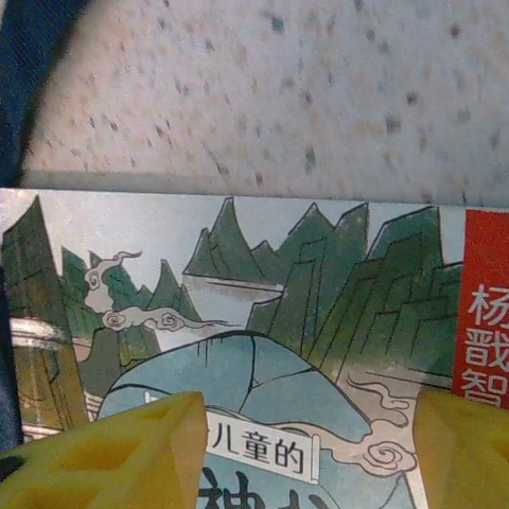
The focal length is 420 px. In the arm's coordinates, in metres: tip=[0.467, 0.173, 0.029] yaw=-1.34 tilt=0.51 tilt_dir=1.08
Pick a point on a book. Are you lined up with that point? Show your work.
Book: pixel (310, 313)
Spot straight below the gripper: (328, 390)
Gap right in the image ≈ -0.005 m
Gap up in the image ≈ 0.020 m
Image right, in the arm's axes = (cos(yaw), sin(yaw)) = (cos(-1.34), sin(-1.34)) = (0.229, -0.973)
Image up, in the arm's axes = (-sin(yaw), cos(yaw)) = (0.973, 0.229)
Move = gap right * image right + gap up * image up = -0.005 * (0.229, -0.973) + 0.020 * (0.973, 0.229) = (0.018, 0.009) m
Goal = tip + move = (0.467, 0.173) + (0.018, 0.009) = (0.485, 0.182) m
Distance to move = sqrt(0.018^2 + 0.009^2) = 0.02012 m
Lined up (within 0.02 m)? 0.02012 >= 0.02, so no
